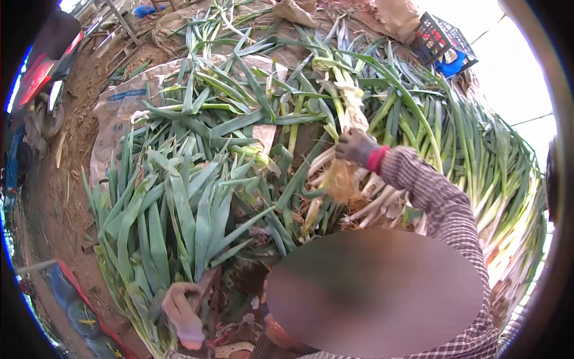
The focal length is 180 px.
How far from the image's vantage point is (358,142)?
0.42 m

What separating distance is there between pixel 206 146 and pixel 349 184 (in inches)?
18.77

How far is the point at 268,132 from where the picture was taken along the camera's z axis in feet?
2.19

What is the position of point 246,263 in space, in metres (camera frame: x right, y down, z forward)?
(-0.137, 0.333, 0.681)

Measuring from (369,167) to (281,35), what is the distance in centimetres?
80.5

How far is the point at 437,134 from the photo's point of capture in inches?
18.06

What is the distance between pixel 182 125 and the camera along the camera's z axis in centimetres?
56.5

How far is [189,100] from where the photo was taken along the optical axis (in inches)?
21.07

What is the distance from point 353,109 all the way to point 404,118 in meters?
0.25

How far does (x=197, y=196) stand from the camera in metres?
0.45

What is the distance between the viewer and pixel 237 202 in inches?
24.34

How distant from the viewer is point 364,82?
0.64 m

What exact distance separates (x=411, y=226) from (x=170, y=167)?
2.344 feet

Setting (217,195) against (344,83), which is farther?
(344,83)

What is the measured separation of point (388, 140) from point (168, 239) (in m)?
0.71

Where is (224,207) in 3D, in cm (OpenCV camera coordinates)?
(-14.4, 6.7, 45.1)

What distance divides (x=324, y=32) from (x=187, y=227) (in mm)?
1167

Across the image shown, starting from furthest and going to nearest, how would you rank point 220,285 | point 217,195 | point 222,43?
point 222,43
point 220,285
point 217,195

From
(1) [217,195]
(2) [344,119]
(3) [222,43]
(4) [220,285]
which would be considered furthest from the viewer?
(3) [222,43]

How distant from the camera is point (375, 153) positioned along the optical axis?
391 millimetres

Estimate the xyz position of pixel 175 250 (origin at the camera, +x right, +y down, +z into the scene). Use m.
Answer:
(-0.239, 0.156, 0.345)

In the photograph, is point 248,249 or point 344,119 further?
point 248,249

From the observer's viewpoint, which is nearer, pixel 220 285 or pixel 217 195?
pixel 217 195
